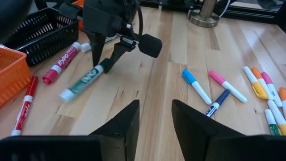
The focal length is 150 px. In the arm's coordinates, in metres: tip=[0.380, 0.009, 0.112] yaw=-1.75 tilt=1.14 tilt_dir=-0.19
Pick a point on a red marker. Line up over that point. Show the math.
Red marker: at (24, 105)
Spot straight below the gripper: (150, 160)
Offset right in the picture ≈ -0.197 m
Offset up in the picture ≈ 0.071 m
Picture right, in the arm's axes = (cos(yaw), sin(yaw)) = (cos(-1.75), sin(-1.75)) = (-0.178, -0.984)
Picture up, in the arm's axes = (-sin(yaw), cos(yaw)) = (0.984, -0.178)
Move = offset right · picture right + offset up · picture up = -0.197 · (-0.178, -0.984) + 0.071 · (0.984, -0.178) = (0.105, 0.181) m
Target = tip + move = (0.380, 0.009) + (0.105, 0.181) = (0.485, 0.190) m
Distance to move = √(0.105² + 0.181²) = 0.209 m
Already lined up (within 0.02 m)? 0.209 ≥ 0.02, so no
